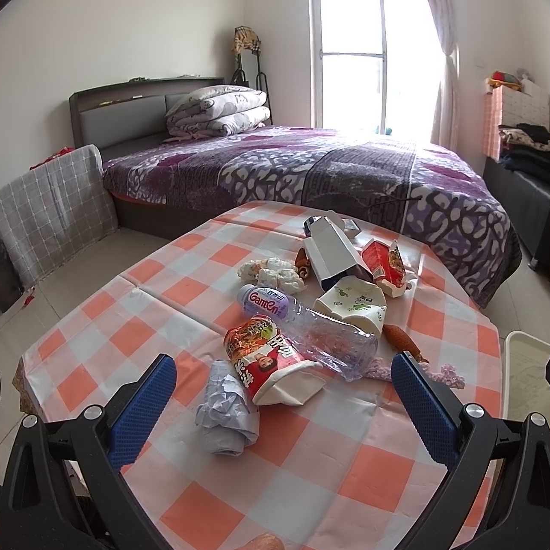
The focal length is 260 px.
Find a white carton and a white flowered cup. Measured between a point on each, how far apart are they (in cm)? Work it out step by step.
White carton: pixel (332, 252), depth: about 36.5 cm
White flowered cup: pixel (353, 301), depth: about 32.5 cm
Offset in the image plane: about 6.9 cm
Depth offset = 36.5 - 32.5 = 4.0 cm
Distance = sqrt(offset in the image plane^2 + depth offset^2) = sqrt(6.9^2 + 4.0^2) = 8.0 cm
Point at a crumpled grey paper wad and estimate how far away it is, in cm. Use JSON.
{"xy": [227, 412], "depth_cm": 19.0}
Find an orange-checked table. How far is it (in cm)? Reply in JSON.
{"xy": [332, 461], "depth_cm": 19.0}
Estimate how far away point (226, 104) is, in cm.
145.0
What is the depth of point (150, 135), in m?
1.53
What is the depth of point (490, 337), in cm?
28.3
